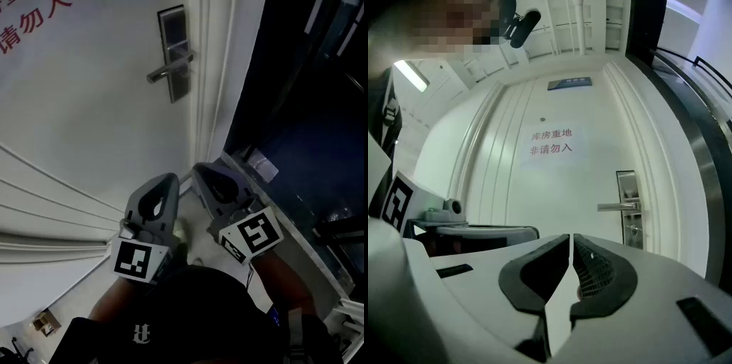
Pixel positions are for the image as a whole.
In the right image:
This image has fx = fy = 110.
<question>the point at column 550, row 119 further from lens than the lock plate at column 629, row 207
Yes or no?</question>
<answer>yes</answer>
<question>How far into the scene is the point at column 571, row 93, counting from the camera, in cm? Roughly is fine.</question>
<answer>50 cm</answer>
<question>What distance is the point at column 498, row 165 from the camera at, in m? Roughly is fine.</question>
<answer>0.47 m</answer>
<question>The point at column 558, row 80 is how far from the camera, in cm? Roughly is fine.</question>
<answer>56 cm</answer>
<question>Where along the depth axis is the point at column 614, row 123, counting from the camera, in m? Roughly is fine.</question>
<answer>0.38 m</answer>
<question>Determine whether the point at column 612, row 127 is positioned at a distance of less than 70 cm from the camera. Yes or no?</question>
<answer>yes</answer>
